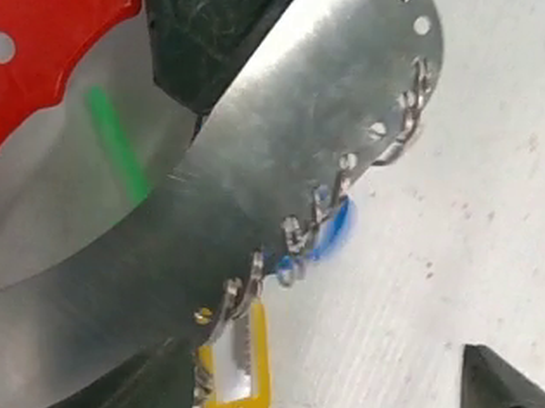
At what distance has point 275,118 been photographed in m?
0.163

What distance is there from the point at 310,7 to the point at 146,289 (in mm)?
69

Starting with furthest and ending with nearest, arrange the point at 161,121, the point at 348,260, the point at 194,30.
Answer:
the point at 348,260
the point at 161,121
the point at 194,30

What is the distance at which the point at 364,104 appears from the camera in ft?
0.554

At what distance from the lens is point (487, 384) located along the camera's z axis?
114mm

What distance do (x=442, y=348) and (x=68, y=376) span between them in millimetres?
150

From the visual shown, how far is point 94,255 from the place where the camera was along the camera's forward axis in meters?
0.162

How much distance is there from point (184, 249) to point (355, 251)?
0.102 metres

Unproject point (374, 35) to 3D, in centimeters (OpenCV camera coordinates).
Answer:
(2.3, -3.7, 16.7)

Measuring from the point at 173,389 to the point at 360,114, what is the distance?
2.92 inches

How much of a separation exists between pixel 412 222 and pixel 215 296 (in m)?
0.115

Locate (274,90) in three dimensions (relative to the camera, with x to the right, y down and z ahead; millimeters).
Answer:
(1, -24, 162)

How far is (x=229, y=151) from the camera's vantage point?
0.530 ft

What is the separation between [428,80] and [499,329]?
5.53 inches

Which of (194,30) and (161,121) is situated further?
(161,121)

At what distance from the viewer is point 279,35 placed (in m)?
0.160

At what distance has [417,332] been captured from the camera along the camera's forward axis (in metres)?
0.266

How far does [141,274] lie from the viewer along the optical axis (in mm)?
163

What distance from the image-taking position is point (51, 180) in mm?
199

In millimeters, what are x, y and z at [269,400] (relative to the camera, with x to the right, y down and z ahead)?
(-1, 64, 240)

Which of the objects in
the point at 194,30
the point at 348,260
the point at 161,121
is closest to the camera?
the point at 194,30

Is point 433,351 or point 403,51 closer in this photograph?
point 403,51
